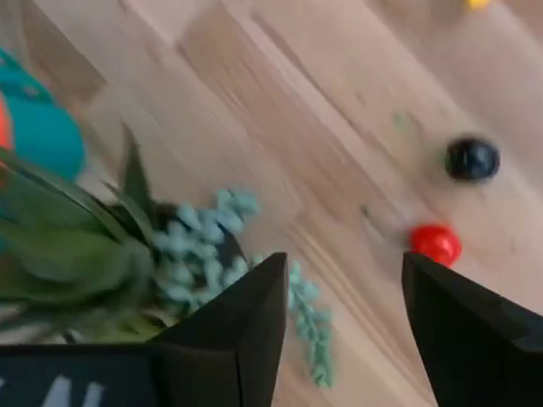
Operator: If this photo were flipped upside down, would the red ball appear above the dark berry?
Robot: yes
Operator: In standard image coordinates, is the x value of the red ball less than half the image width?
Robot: no
